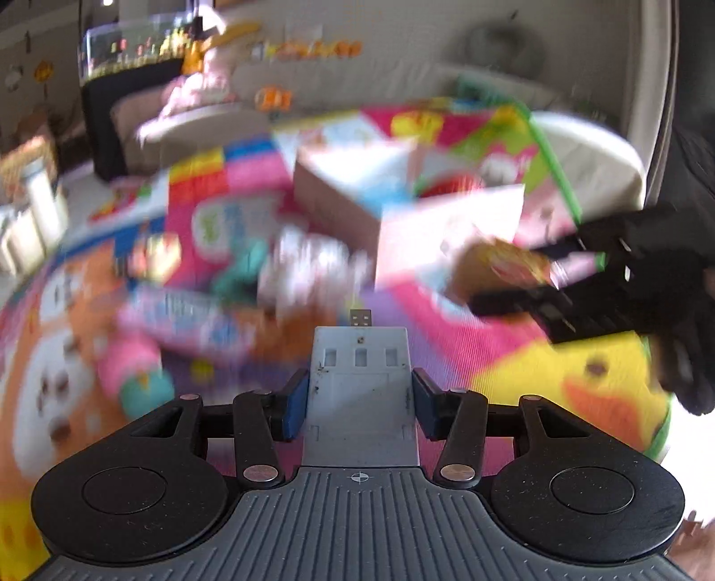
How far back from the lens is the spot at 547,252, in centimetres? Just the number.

20.8

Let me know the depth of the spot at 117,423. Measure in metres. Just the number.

0.167

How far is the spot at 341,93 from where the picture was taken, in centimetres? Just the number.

129.0

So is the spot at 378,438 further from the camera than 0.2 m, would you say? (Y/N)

N

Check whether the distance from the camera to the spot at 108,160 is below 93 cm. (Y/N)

N

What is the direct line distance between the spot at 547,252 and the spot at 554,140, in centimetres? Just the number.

39.9

